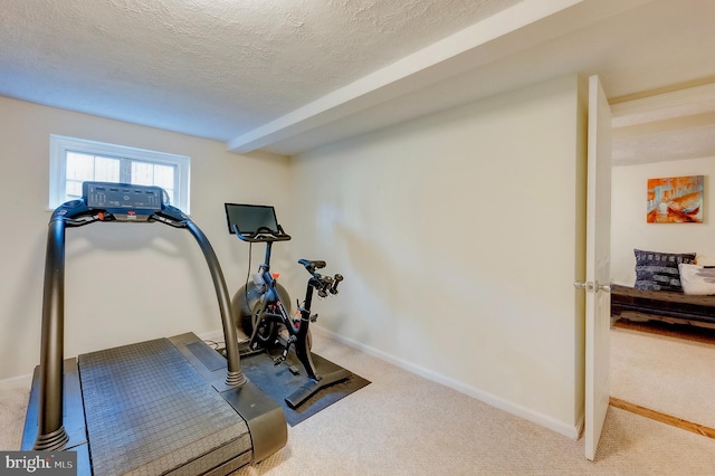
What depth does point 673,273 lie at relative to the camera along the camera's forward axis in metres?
4.06

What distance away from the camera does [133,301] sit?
287 centimetres

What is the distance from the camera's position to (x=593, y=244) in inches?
64.0

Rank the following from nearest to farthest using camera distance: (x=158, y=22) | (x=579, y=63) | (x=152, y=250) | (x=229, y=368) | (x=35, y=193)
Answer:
1. (x=158, y=22)
2. (x=579, y=63)
3. (x=229, y=368)
4. (x=35, y=193)
5. (x=152, y=250)

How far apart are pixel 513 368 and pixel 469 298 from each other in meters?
0.53

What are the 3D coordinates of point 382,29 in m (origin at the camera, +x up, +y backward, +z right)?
(1.00, -1.46, 0.12)

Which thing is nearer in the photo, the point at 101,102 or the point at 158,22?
the point at 158,22

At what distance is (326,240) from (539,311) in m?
2.19

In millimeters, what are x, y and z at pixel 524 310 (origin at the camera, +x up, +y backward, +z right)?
(-483, -2041, 1120)

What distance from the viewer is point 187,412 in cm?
168

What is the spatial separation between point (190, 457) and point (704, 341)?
199 inches

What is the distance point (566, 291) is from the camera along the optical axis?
1.86m

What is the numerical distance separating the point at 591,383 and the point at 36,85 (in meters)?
3.88

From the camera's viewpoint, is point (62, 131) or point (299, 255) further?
point (299, 255)

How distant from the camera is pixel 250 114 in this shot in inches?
102

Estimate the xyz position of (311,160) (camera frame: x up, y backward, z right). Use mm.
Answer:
(941, -3689, -562)

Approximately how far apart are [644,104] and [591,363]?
1.75 m

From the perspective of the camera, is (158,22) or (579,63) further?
(579,63)

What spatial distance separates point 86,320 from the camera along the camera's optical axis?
263cm

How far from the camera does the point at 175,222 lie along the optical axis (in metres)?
2.47

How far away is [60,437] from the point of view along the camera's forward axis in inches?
53.7

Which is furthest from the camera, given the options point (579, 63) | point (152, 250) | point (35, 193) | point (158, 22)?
point (152, 250)

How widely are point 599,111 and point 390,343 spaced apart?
2.29 meters
